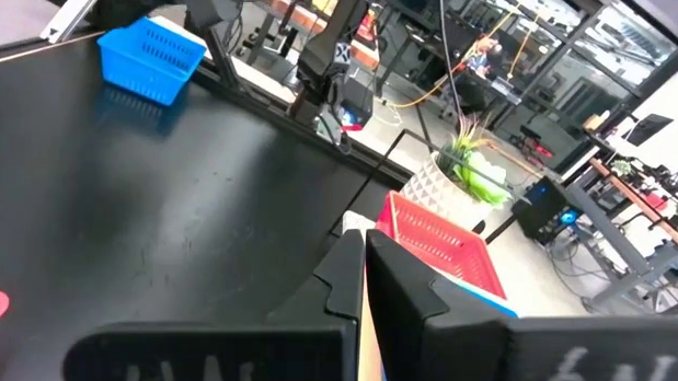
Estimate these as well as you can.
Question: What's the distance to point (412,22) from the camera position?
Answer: I'd say 11.4 ft.

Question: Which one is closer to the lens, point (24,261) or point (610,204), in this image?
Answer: Closer: point (24,261)

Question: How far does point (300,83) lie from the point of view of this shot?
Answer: Its depth is about 2.1 ft.

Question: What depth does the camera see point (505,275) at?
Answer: It's roughly 8.2 ft from the lens.

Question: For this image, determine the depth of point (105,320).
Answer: 0.9 ft.

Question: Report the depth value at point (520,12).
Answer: 11.2 ft or so.

